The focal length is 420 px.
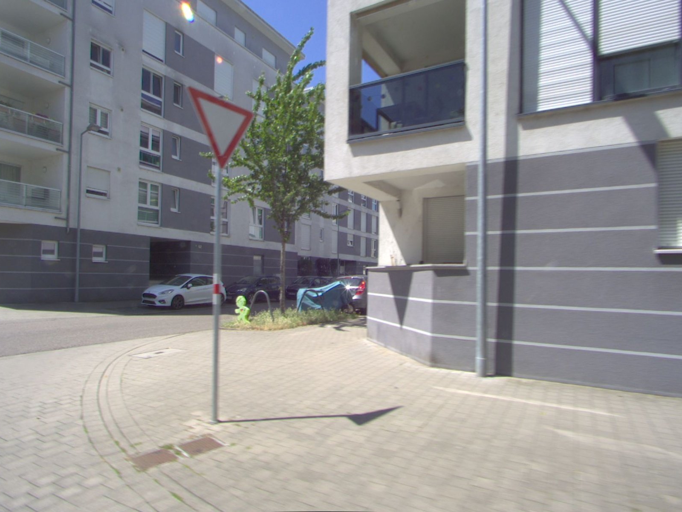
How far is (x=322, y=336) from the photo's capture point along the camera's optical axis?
9539 millimetres

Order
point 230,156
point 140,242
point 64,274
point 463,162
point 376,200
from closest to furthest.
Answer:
1. point 230,156
2. point 463,162
3. point 376,200
4. point 64,274
5. point 140,242

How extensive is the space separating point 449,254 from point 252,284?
47.7 feet

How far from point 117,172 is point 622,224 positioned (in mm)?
20517

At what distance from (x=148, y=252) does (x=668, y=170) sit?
21.1m

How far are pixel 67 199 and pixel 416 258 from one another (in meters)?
16.1

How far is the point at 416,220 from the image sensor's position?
9.41 meters

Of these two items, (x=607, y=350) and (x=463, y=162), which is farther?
(x=463, y=162)

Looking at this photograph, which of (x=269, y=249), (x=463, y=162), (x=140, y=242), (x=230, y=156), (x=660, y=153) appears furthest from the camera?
(x=269, y=249)

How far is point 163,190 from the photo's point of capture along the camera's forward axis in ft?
72.6

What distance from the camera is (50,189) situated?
705 inches

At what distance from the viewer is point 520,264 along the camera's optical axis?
6.03 meters

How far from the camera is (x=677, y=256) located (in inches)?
205

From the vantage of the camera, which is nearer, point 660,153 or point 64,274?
point 660,153

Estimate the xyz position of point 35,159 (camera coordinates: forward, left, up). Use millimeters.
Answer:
(18885, 14193, 4288)

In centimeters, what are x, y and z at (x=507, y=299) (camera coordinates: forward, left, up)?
(608, -238, -59)

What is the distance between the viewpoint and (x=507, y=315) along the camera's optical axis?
6.07 meters

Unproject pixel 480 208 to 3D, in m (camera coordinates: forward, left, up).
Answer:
(6.35, -2.07, 0.68)

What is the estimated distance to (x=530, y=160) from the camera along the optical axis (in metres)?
6.04

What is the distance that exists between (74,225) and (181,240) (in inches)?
262

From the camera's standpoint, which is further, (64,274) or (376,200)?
(64,274)

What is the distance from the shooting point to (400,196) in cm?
950

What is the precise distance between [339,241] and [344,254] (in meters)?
1.79
